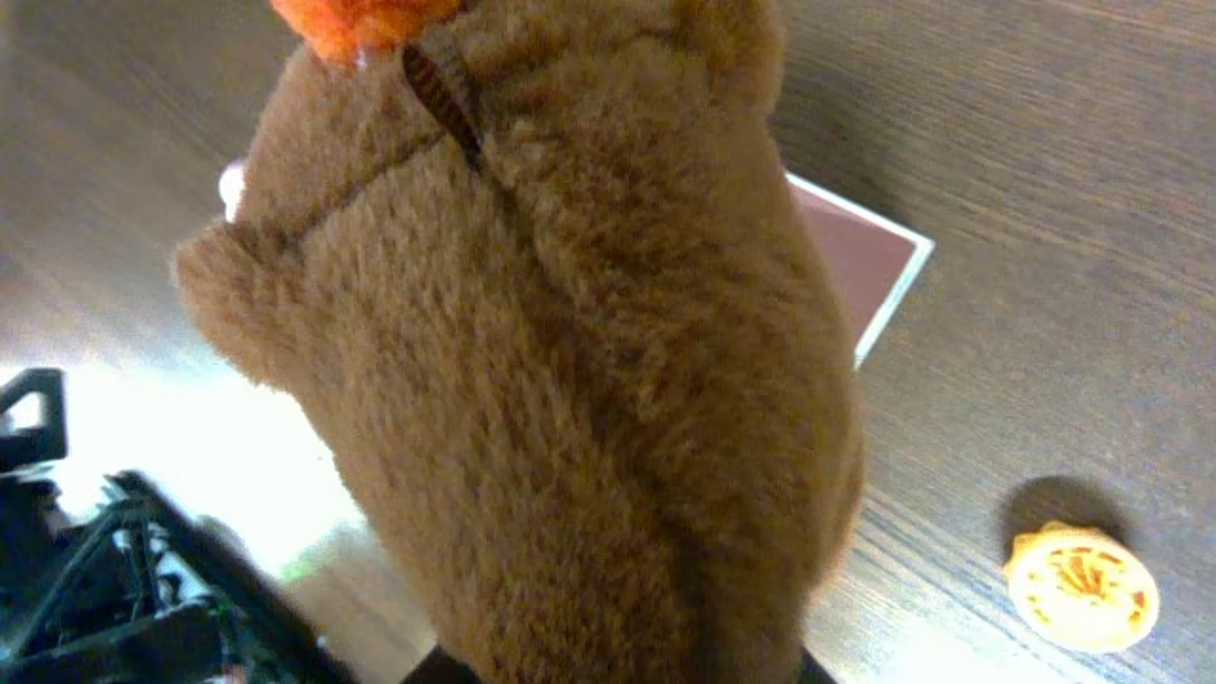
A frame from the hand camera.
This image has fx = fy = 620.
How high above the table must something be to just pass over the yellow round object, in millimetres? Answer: 28 millimeters
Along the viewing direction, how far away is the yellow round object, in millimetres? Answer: 266 millimeters
